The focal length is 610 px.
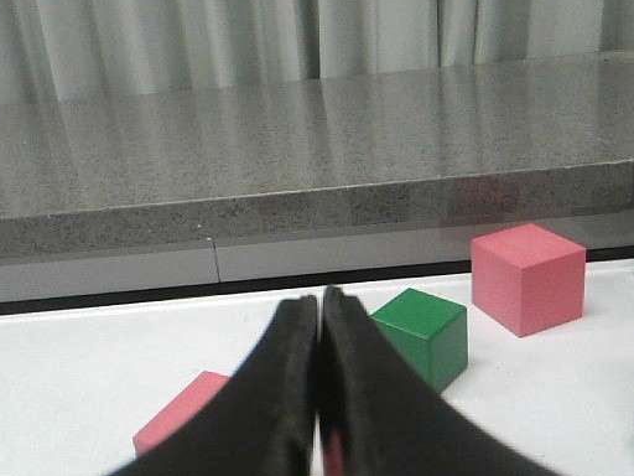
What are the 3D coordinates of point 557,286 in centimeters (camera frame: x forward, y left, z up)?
(46.2, -18.0, -3.6)

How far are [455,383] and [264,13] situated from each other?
31.99 inches

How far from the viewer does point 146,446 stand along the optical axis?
1.017 feet

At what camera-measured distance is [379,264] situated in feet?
1.868

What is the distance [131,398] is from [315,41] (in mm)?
789

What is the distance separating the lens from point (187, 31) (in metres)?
1.077

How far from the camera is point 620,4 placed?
1.091m

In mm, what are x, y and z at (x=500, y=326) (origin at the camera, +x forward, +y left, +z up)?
(482, -143, -68)

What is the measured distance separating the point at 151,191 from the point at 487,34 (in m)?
0.739

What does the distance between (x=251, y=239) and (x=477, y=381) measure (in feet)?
0.758

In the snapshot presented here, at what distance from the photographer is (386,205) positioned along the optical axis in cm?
53.4

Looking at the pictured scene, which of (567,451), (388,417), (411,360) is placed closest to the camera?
(388,417)

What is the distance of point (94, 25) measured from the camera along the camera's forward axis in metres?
1.076

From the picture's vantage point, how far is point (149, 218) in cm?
53.5

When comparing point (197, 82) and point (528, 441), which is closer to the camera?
point (528, 441)

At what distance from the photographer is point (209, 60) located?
3.553ft

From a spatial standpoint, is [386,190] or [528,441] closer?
[528,441]

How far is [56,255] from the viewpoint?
0.555 meters

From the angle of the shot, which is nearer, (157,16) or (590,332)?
(590,332)

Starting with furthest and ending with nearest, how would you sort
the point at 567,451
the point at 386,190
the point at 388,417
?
the point at 386,190 > the point at 567,451 > the point at 388,417

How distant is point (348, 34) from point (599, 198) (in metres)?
0.648

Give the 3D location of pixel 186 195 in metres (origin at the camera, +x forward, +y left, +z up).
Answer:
(0.541, 0.116, 0.038)

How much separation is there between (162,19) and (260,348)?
108.7 cm
